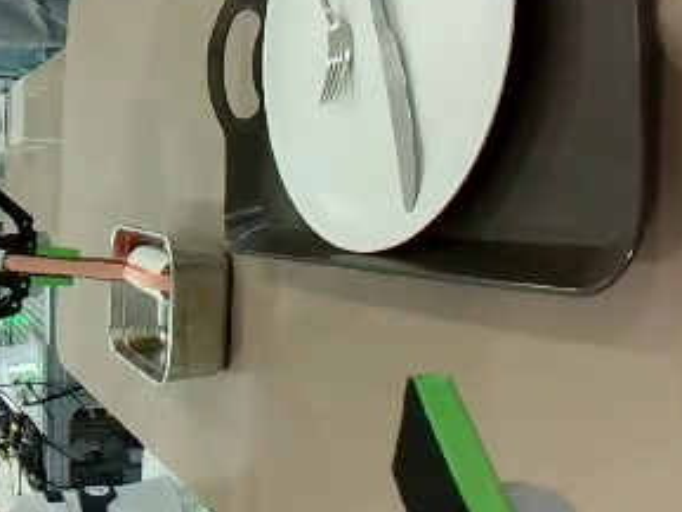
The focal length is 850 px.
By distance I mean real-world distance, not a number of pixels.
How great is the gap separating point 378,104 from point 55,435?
1.93m

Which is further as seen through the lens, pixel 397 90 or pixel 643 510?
pixel 397 90

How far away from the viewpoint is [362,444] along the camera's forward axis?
0.53 meters

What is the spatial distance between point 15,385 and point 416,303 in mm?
1994

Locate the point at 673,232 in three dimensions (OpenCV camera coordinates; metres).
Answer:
(0.135, -0.007, 0.329)

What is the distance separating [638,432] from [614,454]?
0.02 meters

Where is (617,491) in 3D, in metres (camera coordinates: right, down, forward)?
(0.122, 0.102, 0.351)

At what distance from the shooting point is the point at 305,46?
55.4 cm

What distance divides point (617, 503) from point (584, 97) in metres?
0.18

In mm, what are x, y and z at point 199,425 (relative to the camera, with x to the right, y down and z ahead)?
(-125, 156, 765)

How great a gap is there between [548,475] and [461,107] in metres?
0.18

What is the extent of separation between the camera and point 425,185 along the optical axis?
17.57 inches

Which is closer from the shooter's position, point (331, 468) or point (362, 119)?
point (362, 119)

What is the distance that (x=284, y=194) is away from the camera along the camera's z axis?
0.61 m

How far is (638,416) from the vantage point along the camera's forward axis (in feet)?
1.13

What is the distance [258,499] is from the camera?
651 mm

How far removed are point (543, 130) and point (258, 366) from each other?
1.114 ft

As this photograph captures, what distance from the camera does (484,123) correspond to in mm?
396

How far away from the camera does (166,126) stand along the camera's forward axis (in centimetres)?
84.8

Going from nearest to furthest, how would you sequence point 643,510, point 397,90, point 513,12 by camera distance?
point 643,510 < point 513,12 < point 397,90

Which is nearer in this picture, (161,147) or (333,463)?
(333,463)

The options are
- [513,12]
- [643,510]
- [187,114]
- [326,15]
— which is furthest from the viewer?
[187,114]

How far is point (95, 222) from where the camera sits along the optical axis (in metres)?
1.07
